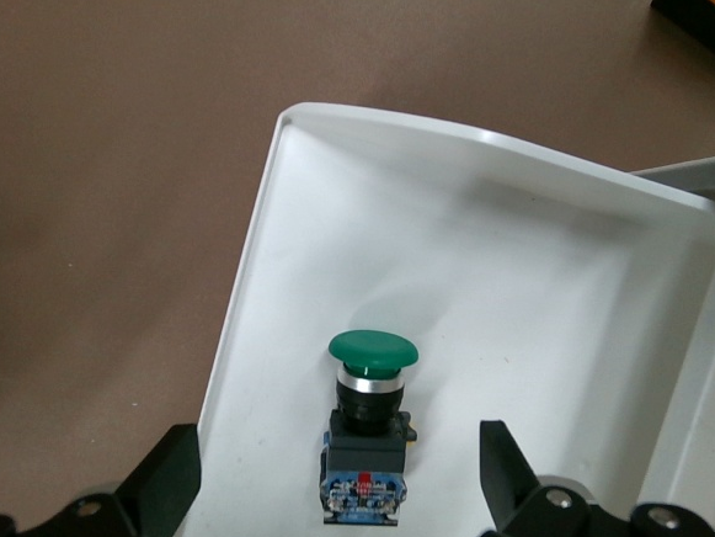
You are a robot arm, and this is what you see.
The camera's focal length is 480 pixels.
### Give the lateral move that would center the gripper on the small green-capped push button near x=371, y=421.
right: 1.1cm

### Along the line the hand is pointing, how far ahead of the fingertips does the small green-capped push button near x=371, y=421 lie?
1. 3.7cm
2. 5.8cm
1

